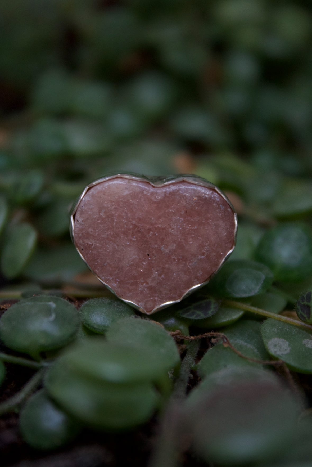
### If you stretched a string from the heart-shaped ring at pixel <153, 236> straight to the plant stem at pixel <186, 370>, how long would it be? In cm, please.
The distance is about 1.9 centimeters.

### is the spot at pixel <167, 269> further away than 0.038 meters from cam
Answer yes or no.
yes

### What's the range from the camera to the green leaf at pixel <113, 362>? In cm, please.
Maybe 6.7 centimeters.

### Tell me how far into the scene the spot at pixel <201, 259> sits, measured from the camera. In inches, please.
Maybe 3.4 inches.

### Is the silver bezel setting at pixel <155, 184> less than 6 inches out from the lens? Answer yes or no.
yes

